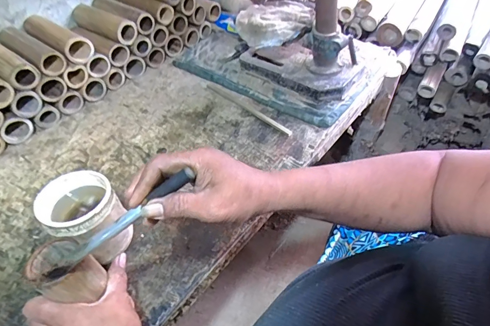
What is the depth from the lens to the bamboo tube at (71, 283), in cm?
39.1
